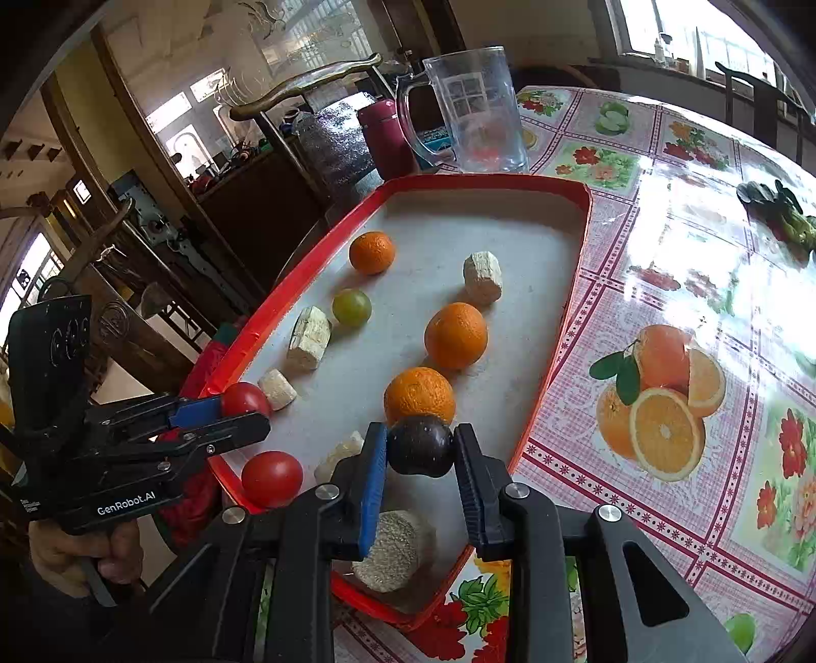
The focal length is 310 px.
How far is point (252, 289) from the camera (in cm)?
112.8
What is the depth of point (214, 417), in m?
0.173
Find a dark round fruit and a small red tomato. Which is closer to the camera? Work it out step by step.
Dark round fruit: at (421, 440), depth ≈ 11.1 cm
Small red tomato: at (273, 475), depth ≈ 14.0 cm
Depths: 11.1 < 14.0
Closer: dark round fruit
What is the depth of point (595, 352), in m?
0.153
